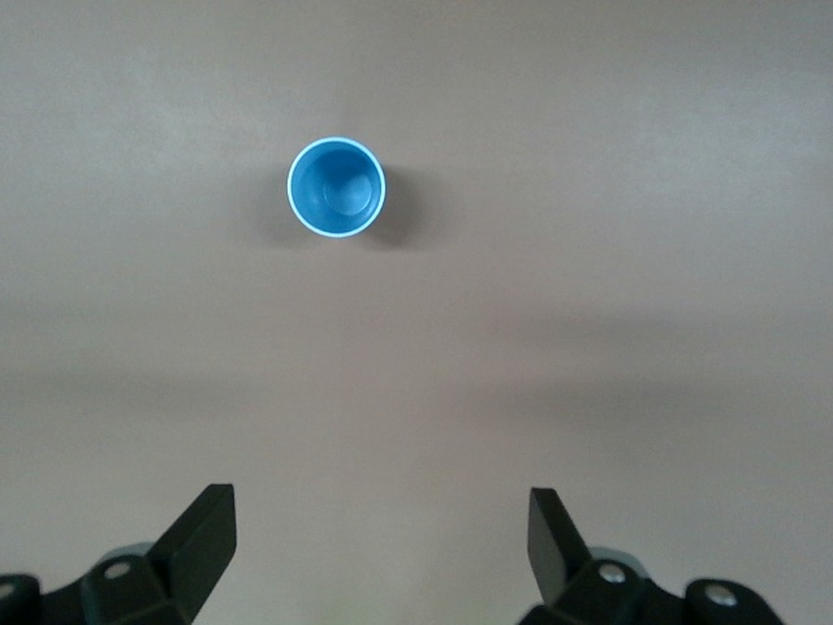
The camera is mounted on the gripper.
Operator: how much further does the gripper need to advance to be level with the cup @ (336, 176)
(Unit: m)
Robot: 0.36
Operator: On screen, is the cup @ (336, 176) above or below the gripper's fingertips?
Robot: above
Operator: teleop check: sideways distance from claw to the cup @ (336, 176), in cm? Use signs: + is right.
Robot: -7
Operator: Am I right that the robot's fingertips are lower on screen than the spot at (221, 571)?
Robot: no
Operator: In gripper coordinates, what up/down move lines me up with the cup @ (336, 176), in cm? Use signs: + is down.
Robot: -16
